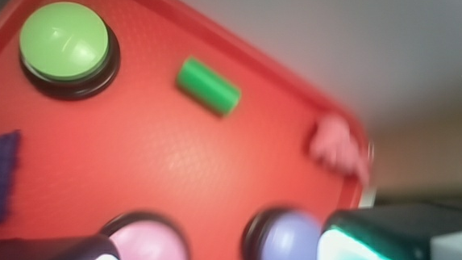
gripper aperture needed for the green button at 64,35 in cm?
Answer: 7.1cm
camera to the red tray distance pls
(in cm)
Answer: 24.7cm
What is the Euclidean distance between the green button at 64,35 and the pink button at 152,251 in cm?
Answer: 19.3cm
